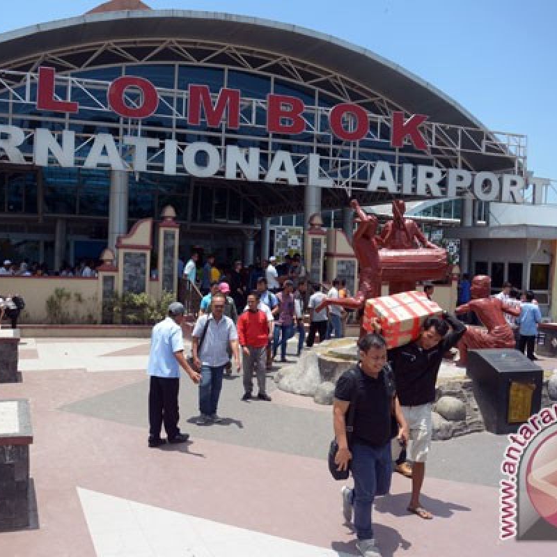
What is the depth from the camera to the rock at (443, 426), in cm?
781.2
